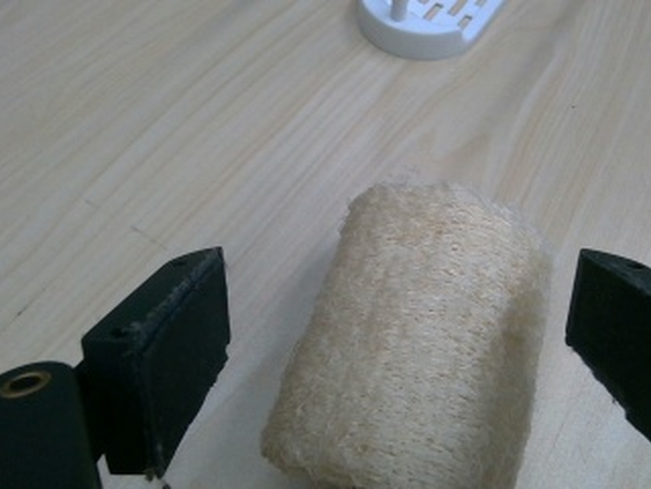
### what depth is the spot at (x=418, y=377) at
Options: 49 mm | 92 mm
92 mm

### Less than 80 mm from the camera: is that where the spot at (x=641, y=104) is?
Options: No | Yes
No

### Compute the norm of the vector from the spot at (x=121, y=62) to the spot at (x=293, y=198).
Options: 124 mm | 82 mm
124 mm

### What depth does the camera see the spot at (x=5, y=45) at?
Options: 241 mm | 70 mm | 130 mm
241 mm

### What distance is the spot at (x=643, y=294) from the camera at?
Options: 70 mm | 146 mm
70 mm

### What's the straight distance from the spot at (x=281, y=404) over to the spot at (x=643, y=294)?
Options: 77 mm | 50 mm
77 mm

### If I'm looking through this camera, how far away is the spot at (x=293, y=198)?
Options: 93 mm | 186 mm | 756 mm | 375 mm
186 mm

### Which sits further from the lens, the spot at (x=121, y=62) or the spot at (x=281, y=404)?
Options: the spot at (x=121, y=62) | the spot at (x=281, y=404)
the spot at (x=121, y=62)

